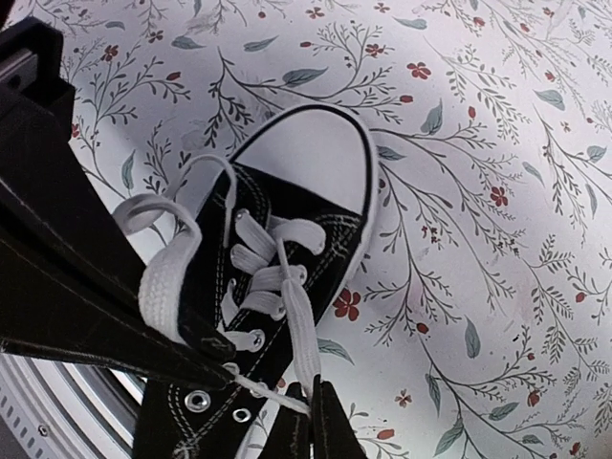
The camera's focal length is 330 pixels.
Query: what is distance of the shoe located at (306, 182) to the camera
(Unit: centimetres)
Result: approx. 15.4 centimetres
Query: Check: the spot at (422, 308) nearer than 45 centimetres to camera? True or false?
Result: true
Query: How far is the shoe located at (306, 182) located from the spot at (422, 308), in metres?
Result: approx. 0.100 metres
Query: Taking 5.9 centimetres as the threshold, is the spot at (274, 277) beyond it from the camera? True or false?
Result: true
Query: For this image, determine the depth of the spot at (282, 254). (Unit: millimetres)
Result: approx. 132 millimetres
